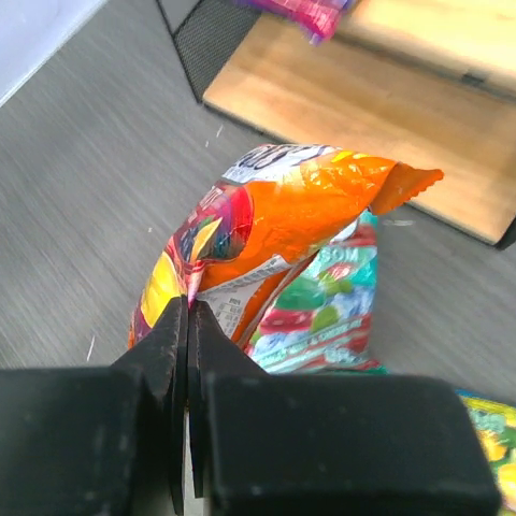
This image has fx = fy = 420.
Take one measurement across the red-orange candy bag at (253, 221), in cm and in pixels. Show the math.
Actual size ≈ 4.2 cm
Endpoints: (219, 181), (298, 273)
Size in the image = √((298 − 219)² + (273 − 181)²) = 121 px
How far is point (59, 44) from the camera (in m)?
0.503
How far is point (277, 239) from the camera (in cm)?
13.1
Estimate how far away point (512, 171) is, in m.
0.316
